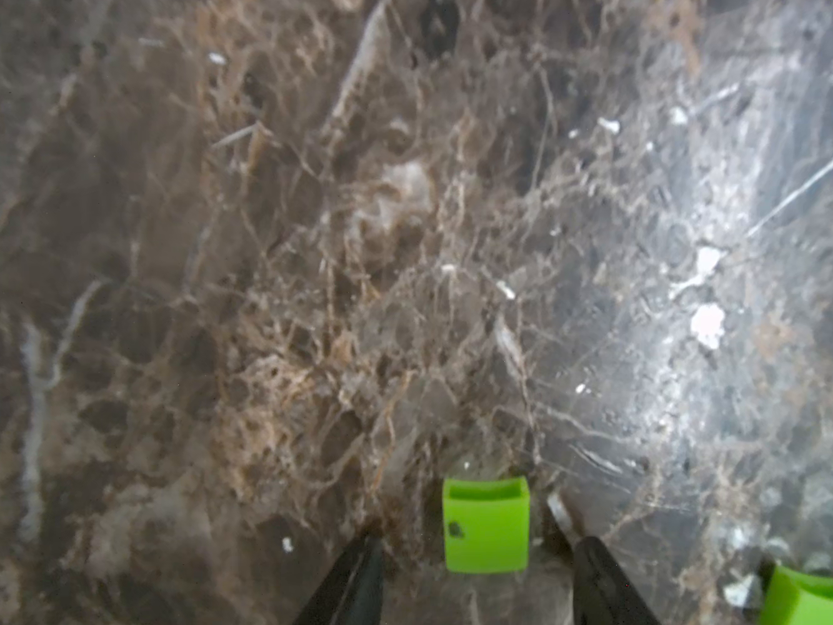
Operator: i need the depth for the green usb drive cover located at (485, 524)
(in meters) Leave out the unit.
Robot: 0.088
